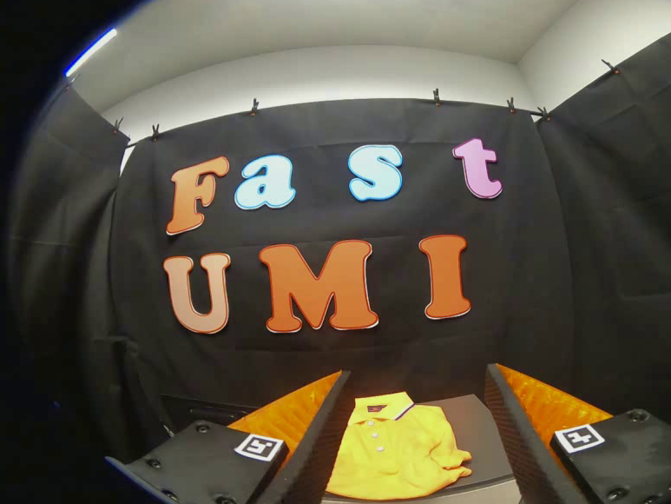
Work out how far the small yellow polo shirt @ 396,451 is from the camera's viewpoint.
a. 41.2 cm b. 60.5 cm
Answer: a.
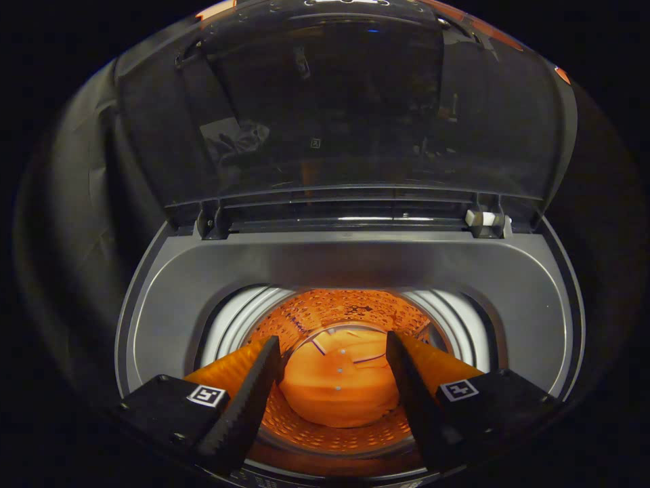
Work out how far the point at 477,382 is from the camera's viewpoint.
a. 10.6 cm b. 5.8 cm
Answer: b.
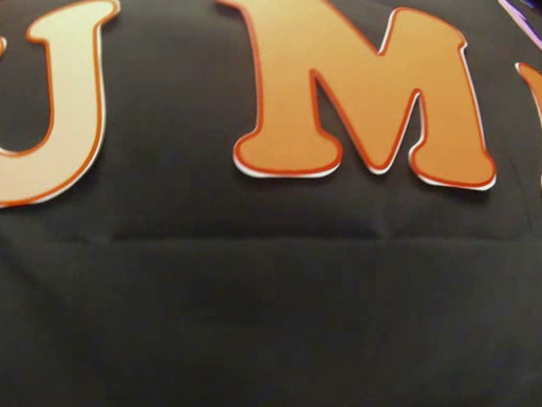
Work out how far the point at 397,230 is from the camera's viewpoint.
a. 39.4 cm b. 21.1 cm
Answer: a.
